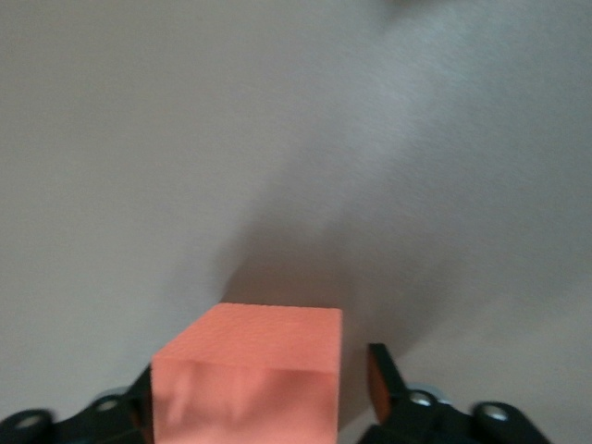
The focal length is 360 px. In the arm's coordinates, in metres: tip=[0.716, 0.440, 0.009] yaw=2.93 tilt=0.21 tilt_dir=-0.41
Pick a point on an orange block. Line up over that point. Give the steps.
Orange block: pixel (252, 375)
Going straight down, the gripper lands at: (274, 353)
Gap right in the image ≈ 0.009 m (measured in the arm's xy plane; from this camera angle, the point appears left of the landing spot)
Gap up in the image ≈ 0.019 m (measured in the arm's xy plane; from this camera angle, the point appears below the landing spot)
Image right, in the arm's axes = (cos(yaw), sin(yaw)) = (cos(2.93), sin(2.93)) = (-0.978, 0.210)
Image up, in the arm's axes = (-sin(yaw), cos(yaw)) = (-0.210, -0.978)
Move = gap right × image right + gap up × image up = 0.009 × (-0.978, 0.210) + 0.019 × (-0.210, -0.978) = (-0.013, -0.017) m
New position = tip + move = (0.716, 0.440) + (-0.013, -0.017) = (0.703, 0.423) m
Length of the move = √((-0.013)² + (-0.017)²) = 0.021 m
Lined up before the move (within 0.02 m)? 0.021 ≥ 0.02, so no
